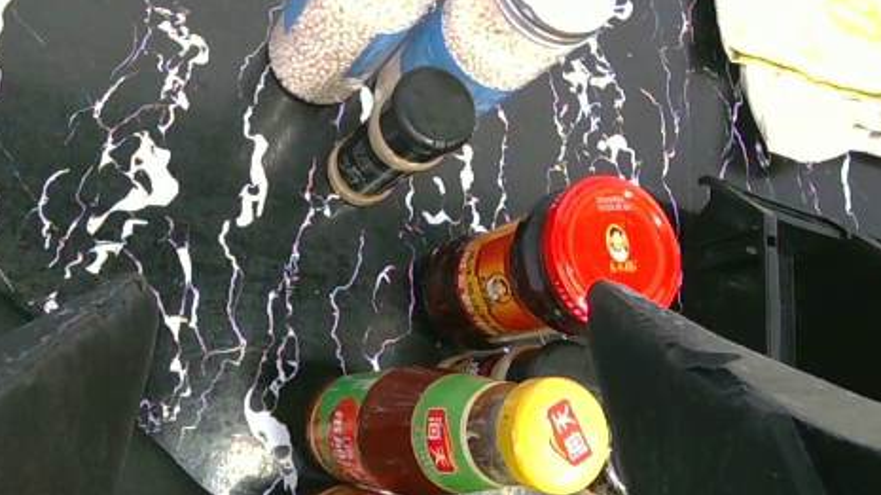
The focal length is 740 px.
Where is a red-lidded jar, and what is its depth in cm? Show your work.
Position in the image: (520, 279)
Edge pixels: (530, 214), (570, 332)
Apparent span = sqrt((570 - 530)^2 + (332 - 214)^2) = 125 px
Real span ≈ 5.2 cm
Depth = focal length * real span / apparent span = 740 * 5.2 / 125 = 30.8 cm
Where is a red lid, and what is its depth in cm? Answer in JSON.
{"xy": [607, 232], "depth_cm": 30.7}
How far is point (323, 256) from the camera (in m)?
0.401
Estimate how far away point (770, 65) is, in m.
0.557
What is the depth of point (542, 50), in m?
0.325
